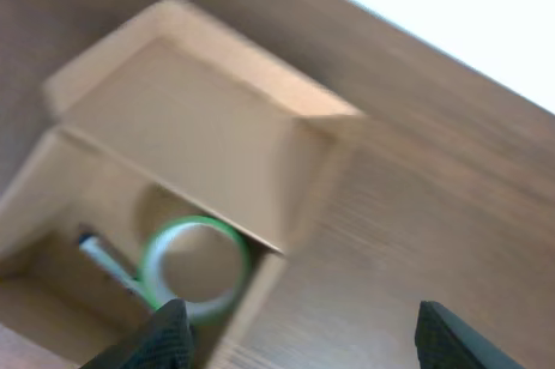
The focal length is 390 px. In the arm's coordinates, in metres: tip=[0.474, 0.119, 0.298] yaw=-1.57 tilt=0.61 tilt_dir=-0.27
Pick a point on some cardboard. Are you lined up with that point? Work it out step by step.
Cardboard: at (198, 131)
Going straight down, the gripper lands at: (253, 257)
Error right in the image: about -0.051 m
Error up in the image: about 0.107 m
Image right, in the arm's axes = (cos(yaw), sin(yaw)) = (cos(-1.57), sin(-1.57)) = (0.001, -1.000)
Image up, in the arm's axes = (-sin(yaw), cos(yaw)) = (1.000, 0.001)
Move = error right * image right + error up * image up = -0.051 * (0.001, -1.000) + 0.107 * (1.000, 0.001) = (0.107, 0.051) m
Target = tip + move = (0.474, 0.119) + (0.107, 0.051) = (0.581, 0.170) m
Distance to move = sqrt(0.107^2 + 0.051^2) = 0.119 m
Lined up (within 0.02 m)? 0.119 >= 0.02, so no
